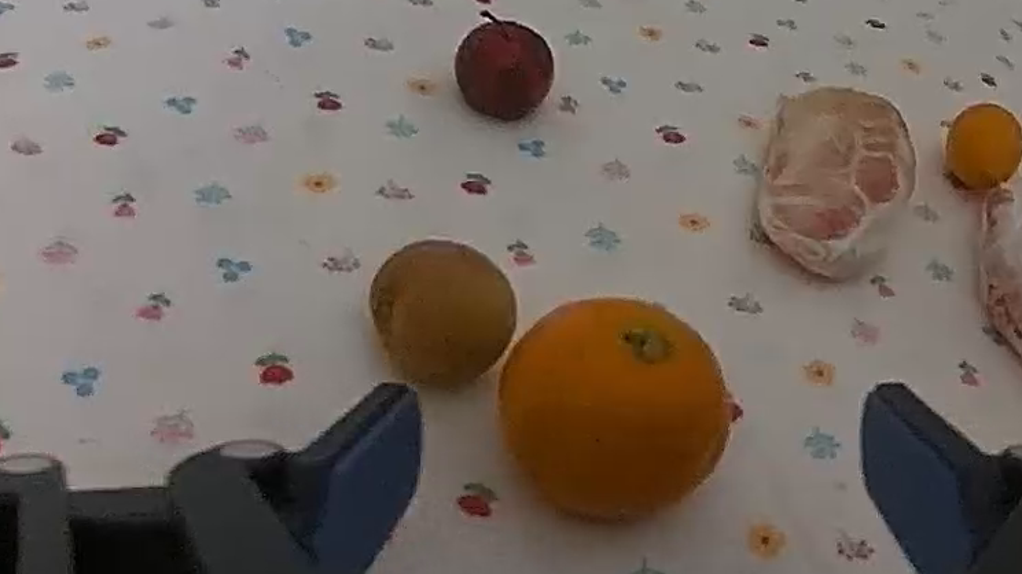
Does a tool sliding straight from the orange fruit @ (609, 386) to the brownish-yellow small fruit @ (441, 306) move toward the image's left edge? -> yes
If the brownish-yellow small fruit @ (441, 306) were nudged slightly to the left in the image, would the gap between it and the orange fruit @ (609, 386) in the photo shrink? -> no
